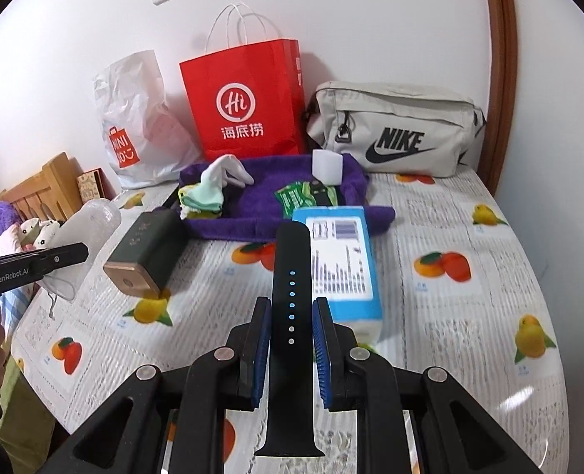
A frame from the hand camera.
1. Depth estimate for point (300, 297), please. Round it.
About 13 cm.
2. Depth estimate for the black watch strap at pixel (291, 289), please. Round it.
About 13 cm.
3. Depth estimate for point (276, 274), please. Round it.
About 13 cm.
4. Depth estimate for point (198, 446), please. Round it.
About 4 cm.
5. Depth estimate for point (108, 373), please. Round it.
About 22 cm.
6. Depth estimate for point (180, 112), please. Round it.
About 60 cm.
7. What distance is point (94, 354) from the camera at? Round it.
About 24 cm.
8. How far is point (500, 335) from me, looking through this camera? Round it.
About 20 cm.
